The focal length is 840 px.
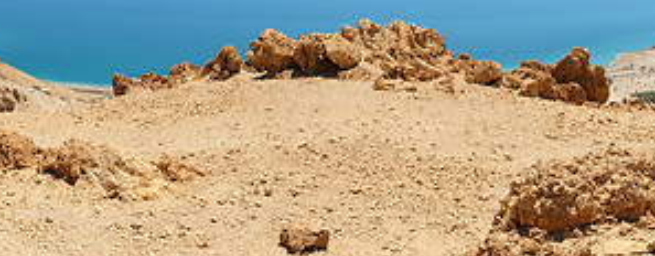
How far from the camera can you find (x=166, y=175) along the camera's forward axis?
12150mm

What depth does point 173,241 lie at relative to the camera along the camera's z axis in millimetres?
9995

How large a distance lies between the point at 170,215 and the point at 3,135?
9.79 feet

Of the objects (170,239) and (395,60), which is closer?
(170,239)

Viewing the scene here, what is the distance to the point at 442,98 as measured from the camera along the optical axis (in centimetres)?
1699

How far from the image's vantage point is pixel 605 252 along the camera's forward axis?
845 centimetres

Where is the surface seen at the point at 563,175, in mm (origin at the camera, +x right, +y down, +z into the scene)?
(2596, 521, 9188)

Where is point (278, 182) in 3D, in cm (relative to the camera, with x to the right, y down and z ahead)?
(-69, 77, 1215)

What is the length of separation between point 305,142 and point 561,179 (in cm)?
580

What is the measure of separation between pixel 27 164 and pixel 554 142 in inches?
325

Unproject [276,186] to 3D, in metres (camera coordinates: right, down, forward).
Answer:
(-0.71, 0.82, 11.96)

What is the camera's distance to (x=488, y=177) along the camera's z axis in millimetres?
12123

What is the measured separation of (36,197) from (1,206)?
0.48m

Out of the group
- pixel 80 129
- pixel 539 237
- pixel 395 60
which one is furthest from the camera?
pixel 395 60

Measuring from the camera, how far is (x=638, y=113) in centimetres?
1616

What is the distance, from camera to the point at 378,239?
33.5 feet

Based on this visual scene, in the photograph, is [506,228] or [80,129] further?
[80,129]

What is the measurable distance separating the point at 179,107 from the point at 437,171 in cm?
722

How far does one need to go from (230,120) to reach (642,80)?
52.9 meters

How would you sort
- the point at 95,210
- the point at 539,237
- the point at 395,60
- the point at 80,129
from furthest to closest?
the point at 395,60
the point at 80,129
the point at 95,210
the point at 539,237

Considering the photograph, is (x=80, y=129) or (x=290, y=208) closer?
(x=290, y=208)

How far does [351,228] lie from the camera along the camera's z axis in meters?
10.5

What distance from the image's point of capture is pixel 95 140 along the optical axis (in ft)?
50.0
